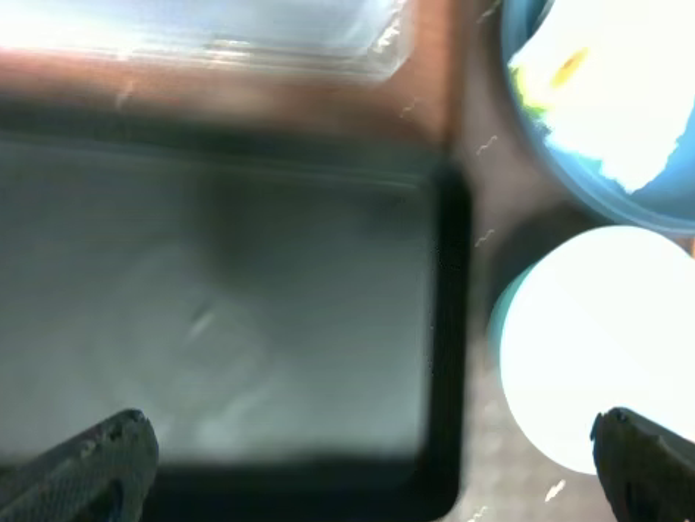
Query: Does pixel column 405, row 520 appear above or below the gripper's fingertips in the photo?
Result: below
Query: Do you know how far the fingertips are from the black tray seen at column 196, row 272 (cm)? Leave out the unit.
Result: 18.0
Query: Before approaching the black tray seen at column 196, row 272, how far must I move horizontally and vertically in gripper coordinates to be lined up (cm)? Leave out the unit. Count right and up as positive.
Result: -9.1, -4.0
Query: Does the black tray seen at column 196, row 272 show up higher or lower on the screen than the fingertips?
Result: higher
